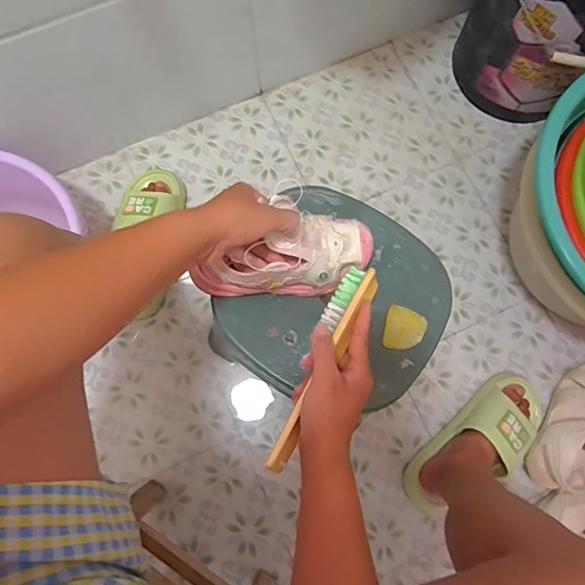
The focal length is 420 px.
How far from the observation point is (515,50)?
0.719m

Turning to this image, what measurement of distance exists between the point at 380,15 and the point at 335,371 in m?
0.768

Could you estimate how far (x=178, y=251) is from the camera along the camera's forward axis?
0.322 meters

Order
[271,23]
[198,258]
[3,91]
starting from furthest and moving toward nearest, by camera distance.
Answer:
[271,23] > [3,91] > [198,258]

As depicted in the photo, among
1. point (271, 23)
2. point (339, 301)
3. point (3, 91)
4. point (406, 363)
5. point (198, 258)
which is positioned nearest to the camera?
point (198, 258)

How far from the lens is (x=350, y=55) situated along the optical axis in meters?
0.887

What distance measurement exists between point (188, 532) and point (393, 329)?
509 millimetres

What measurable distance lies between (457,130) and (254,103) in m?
0.423

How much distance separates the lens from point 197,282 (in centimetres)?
48.5

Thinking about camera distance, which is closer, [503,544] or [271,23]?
[503,544]

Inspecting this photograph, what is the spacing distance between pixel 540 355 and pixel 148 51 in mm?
872

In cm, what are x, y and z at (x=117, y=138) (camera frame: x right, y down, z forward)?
(-35.1, -30.9, 85.2)

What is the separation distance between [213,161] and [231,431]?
53.1cm

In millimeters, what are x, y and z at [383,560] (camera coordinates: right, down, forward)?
(152, 447, 705)

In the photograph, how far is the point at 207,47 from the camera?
731 millimetres

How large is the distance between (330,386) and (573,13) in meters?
0.680

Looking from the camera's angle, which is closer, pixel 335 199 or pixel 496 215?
pixel 335 199

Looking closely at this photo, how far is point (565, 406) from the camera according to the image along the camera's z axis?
0.744m

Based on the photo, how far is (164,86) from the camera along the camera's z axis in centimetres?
77.8

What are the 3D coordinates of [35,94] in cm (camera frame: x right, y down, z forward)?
(-42.1, -32.3, 69.3)

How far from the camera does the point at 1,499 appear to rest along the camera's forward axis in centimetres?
31.5

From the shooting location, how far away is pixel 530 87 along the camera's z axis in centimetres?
78.0

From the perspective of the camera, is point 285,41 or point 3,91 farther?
point 285,41
